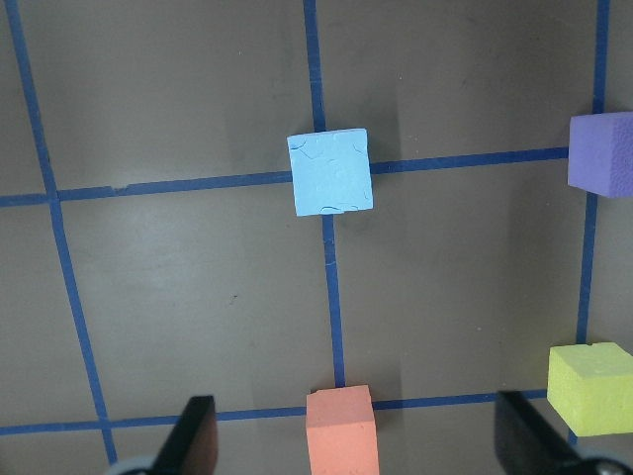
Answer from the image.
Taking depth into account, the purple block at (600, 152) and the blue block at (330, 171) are 20.8 centimetres apart.
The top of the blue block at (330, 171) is 6.1 centimetres above the work surface.
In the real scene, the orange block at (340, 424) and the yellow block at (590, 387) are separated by 21.7 centimetres, point to point.
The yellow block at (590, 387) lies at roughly 39.3 centimetres from the camera.
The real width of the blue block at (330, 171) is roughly 5.6 centimetres.
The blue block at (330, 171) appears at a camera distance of 34.7 centimetres.
